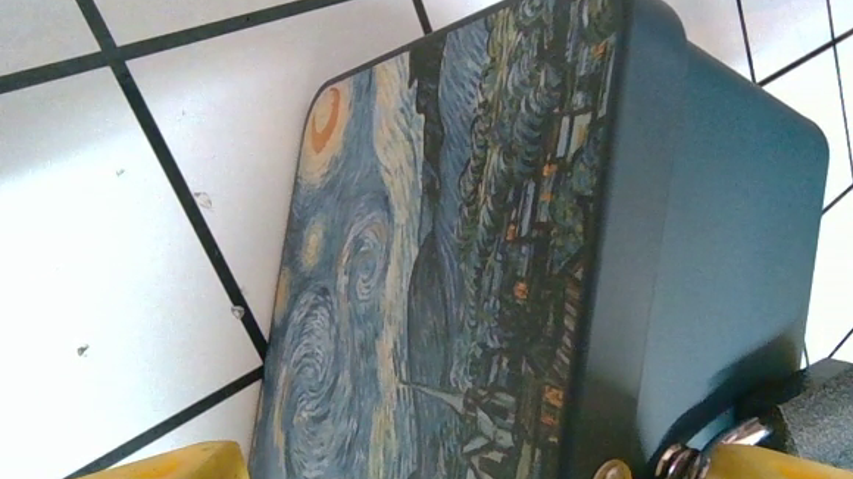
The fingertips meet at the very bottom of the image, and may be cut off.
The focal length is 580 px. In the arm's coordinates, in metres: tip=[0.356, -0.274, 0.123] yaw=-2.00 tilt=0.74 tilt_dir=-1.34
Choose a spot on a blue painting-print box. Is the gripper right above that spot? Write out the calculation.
Blue painting-print box: pixel (590, 231)
Spot straight below the gripper: (476, 472)
Offset right in the picture ~ 0.007 m
Offset up in the picture ~ 0.040 m
Picture right, in the arm's axes = (cos(yaw), sin(yaw)) = (cos(-2.00), sin(-2.00)) = (-0.416, -0.909)
Picture up, in the arm's axes = (-sin(yaw), cos(yaw)) = (0.909, -0.416)
Move = offset right * picture right + offset up * picture up = 0.007 * (-0.416, -0.909) + 0.040 * (0.909, -0.416) = (0.033, -0.023) m
New position = tip + move = (0.356, -0.274) + (0.033, -0.023) = (0.389, -0.297) m
Length of the move = sqrt(0.033**2 + (-0.023)**2) = 0.040 m
Lined up (within 0.02 m)? 0.040 >= 0.02, so no
